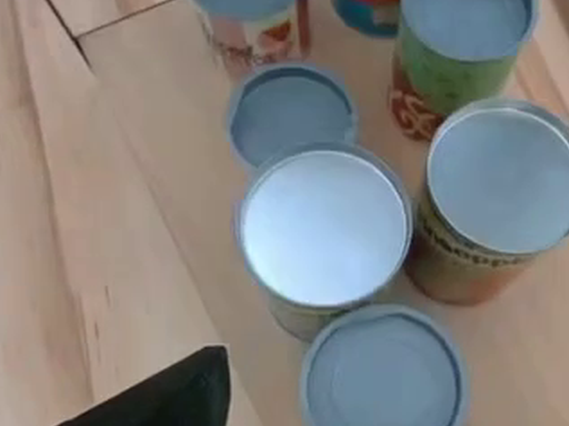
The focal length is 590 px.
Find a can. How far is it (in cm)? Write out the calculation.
Position in the image: (325, 227)
Edge pixels: (251, 276), (396, 179)
Apparent size = sqrt((396 - 251)**2 + (276 - 179)**2) = 174 px
Actual size ~ 6.8 cm
Depth = focal length * actual size / apparent size = 590 * 6.8 / 174 = 23.1 cm
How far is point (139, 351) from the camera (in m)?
0.35
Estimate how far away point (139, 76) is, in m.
0.35
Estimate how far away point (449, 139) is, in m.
0.24
